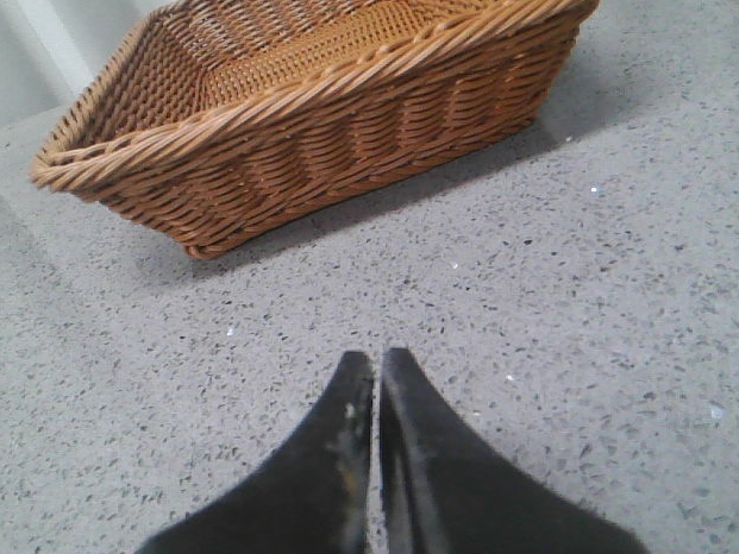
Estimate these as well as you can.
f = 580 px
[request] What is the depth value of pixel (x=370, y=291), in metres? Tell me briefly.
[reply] From the lens, pixel (x=370, y=291) is about 0.213m away.
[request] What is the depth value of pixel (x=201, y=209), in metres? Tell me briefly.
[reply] From the lens, pixel (x=201, y=209) is about 0.241m away.
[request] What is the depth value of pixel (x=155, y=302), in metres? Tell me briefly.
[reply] From the lens, pixel (x=155, y=302) is about 0.251m away.
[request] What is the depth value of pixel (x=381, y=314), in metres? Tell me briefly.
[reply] From the lens, pixel (x=381, y=314) is about 0.202m away.
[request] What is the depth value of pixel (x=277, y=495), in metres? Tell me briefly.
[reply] From the lens, pixel (x=277, y=495) is about 0.064m away.
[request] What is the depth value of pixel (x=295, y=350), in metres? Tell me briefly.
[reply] From the lens, pixel (x=295, y=350) is about 0.201m away.
